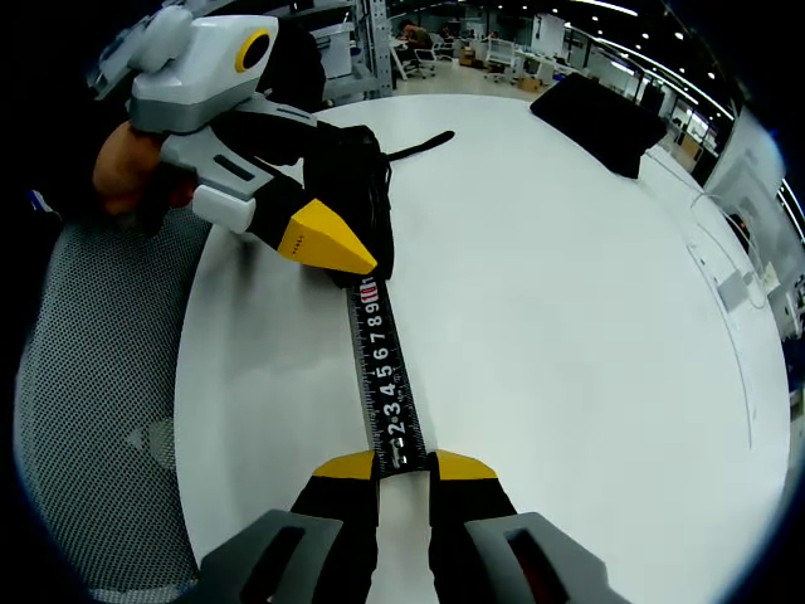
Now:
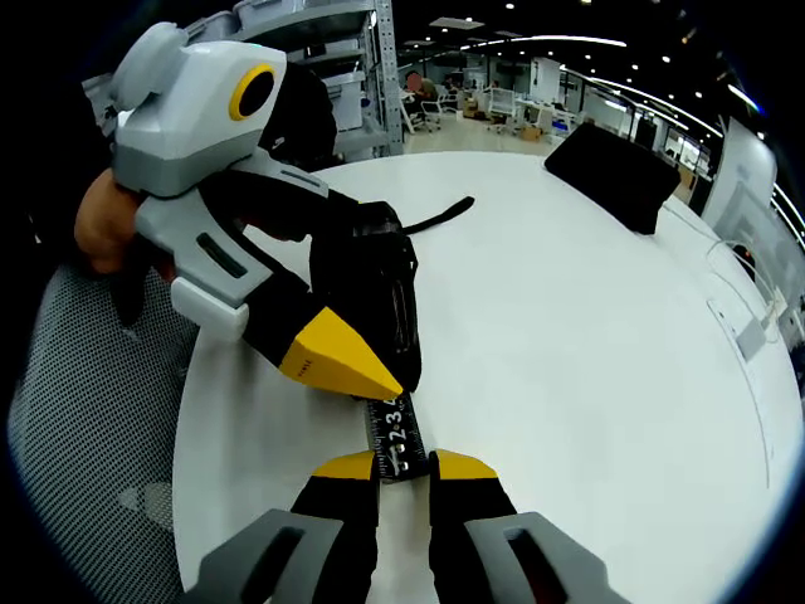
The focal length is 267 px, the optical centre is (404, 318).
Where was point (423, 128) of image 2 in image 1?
[416, 75]
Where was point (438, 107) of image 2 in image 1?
[432, 55]
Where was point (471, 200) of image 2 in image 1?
[451, 134]
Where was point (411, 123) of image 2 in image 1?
[404, 70]
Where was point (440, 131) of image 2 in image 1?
[435, 78]
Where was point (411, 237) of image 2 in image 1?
[390, 162]
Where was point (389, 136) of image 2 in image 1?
[379, 82]
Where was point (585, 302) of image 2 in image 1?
[556, 224]
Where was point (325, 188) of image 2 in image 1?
[314, 119]
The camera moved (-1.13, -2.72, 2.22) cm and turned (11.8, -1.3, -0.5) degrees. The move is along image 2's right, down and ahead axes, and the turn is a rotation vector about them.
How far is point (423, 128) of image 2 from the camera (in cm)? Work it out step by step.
Same point in image 1: (416, 75)
Lens distortion: too large to triangulate
Depth ≈ 316.8 cm
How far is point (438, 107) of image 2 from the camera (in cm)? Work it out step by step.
Same point in image 1: (432, 55)
Lens distortion: too large to triangulate
Depth ≈ 339.5 cm
